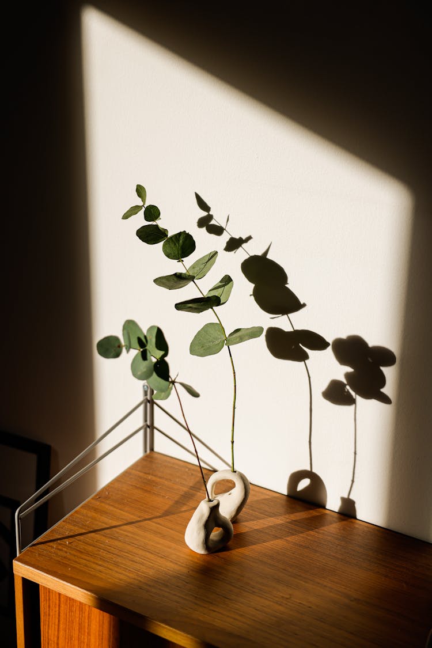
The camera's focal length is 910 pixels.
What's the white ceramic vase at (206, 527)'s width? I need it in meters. Probably around 0.07 meters.
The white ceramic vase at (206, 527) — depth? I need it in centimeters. The white ceramic vase at (206, 527) sits about 133 centimeters away.
